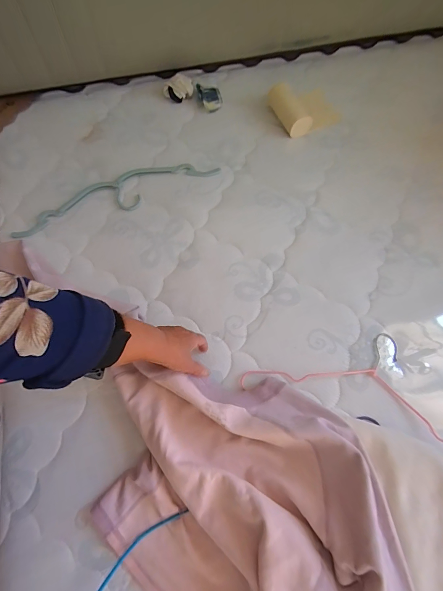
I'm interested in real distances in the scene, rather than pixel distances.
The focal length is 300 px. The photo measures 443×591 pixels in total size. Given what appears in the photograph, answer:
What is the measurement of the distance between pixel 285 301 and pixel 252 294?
62 millimetres

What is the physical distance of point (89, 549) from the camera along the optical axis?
1.323 feet

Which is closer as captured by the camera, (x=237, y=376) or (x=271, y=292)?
(x=237, y=376)

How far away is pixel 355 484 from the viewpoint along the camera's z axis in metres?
0.380

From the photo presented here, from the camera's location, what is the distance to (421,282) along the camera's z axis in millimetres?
576

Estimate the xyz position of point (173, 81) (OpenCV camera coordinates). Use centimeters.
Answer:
(-11.6, -52.1, 72.7)

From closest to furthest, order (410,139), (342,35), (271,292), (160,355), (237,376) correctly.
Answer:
(160,355)
(237,376)
(271,292)
(410,139)
(342,35)

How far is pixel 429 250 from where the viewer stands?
606 mm

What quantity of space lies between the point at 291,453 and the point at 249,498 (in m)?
0.086

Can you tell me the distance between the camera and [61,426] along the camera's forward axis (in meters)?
0.463

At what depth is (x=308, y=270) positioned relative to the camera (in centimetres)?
57.9

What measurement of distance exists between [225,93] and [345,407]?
2.573 ft

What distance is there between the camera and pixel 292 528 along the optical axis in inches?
14.49

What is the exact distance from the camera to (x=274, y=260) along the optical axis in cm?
58.6

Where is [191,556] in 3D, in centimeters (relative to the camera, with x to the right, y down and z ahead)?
(-4.0, 35.3, 40.4)

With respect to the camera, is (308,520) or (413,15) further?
(413,15)

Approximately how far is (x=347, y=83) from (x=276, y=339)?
0.737m

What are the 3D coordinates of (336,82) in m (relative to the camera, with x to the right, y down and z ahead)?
(0.306, -0.568, 0.796)

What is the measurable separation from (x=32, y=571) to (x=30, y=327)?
1.257 ft

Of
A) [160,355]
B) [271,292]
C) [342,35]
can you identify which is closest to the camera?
[160,355]

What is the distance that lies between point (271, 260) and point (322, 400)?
0.268 m

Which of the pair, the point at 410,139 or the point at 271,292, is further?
the point at 410,139

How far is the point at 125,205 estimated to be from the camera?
621 mm
